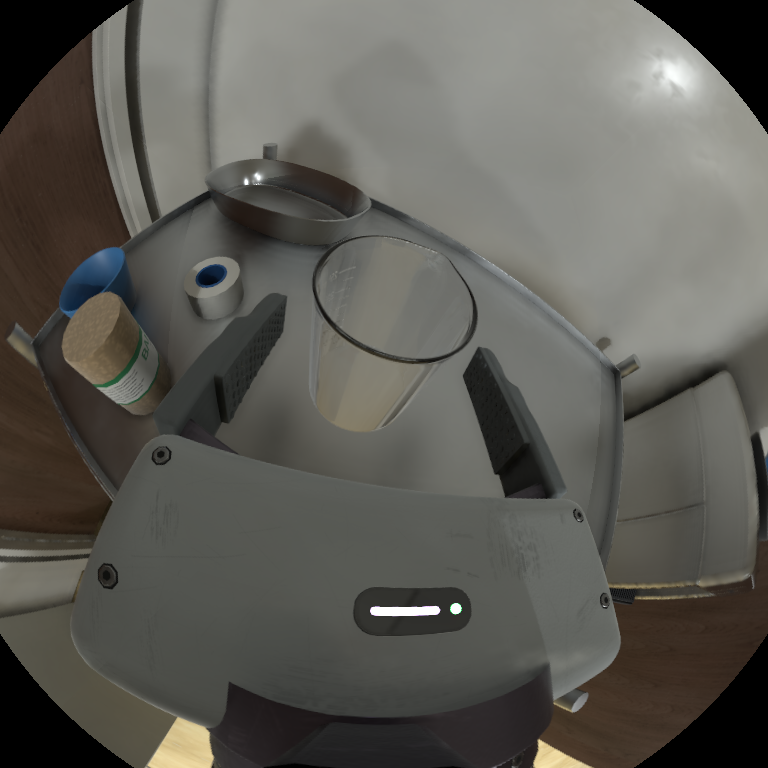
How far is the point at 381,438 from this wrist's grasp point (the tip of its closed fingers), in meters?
0.068

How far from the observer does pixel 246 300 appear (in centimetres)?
19.5

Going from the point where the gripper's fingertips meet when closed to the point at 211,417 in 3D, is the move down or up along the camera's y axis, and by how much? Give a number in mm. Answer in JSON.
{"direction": "down", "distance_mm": 36}

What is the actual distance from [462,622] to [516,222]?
0.398 m

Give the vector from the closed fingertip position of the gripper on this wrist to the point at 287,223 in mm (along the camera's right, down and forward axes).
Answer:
(-83, -116, 59)

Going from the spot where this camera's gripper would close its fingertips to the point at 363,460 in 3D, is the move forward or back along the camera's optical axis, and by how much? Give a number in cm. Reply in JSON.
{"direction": "forward", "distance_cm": 2.4}

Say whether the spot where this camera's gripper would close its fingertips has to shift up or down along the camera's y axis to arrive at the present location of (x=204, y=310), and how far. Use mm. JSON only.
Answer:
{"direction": "up", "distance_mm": 30}

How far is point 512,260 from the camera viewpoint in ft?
1.115

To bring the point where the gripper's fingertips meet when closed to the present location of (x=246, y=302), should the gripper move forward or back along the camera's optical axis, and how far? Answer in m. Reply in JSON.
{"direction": "forward", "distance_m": 0.050}

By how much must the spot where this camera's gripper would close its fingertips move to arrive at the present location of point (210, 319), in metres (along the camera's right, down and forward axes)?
(-0.132, -0.025, 0.036)

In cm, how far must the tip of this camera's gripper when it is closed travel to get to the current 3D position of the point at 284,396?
7.7

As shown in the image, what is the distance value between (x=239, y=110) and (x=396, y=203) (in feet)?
1.222

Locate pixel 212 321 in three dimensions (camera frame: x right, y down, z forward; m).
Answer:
(-0.131, -0.048, 0.180)

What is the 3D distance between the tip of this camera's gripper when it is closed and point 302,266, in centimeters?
13.4

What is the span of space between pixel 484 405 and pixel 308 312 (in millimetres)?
148

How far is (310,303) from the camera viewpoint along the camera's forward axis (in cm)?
20.9

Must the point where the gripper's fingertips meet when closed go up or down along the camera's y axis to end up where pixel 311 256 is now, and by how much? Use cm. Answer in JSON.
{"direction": "up", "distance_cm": 9.4}

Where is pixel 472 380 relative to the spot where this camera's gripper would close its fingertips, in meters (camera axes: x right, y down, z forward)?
(0.049, 0.023, 0.001)

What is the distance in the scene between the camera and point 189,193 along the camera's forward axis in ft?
1.323

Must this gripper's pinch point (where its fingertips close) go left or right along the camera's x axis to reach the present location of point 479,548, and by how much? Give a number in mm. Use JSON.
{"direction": "right", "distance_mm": 19}
